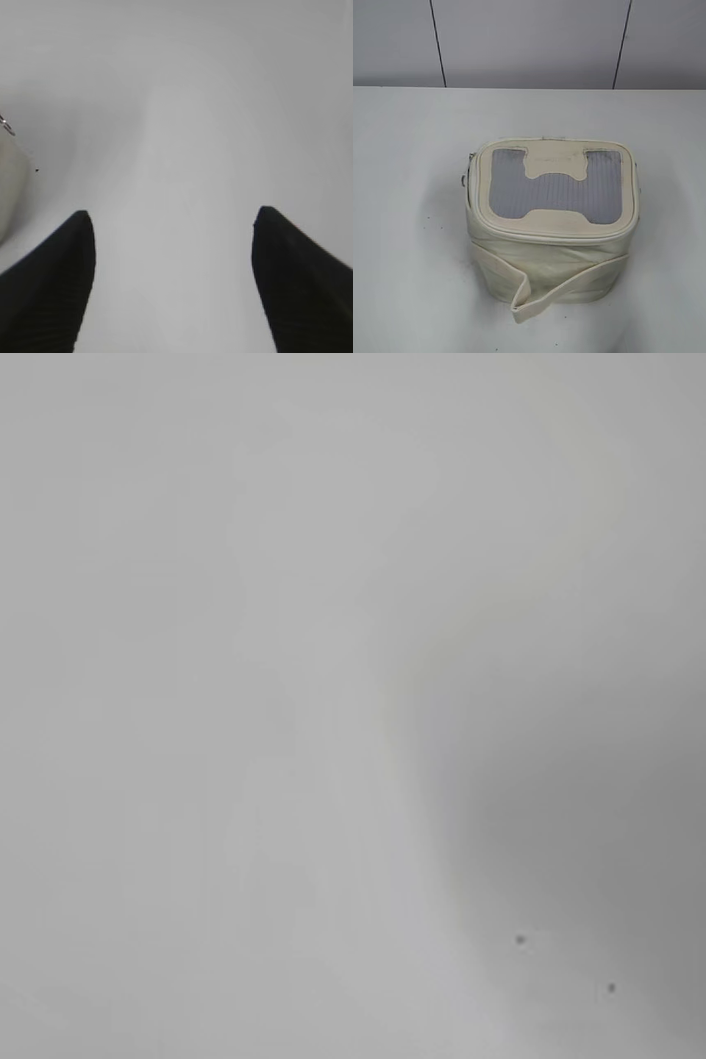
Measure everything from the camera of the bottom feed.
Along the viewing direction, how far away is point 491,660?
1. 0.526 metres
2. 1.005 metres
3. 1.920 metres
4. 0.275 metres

1

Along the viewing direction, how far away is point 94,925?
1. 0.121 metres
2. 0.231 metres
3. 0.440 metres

3

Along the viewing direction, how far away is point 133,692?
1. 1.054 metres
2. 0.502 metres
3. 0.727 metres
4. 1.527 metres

2

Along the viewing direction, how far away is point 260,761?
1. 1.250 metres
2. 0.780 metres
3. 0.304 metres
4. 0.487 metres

4

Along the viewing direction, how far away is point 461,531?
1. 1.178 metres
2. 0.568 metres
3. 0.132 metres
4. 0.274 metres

2

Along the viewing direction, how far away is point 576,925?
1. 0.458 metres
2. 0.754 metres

1

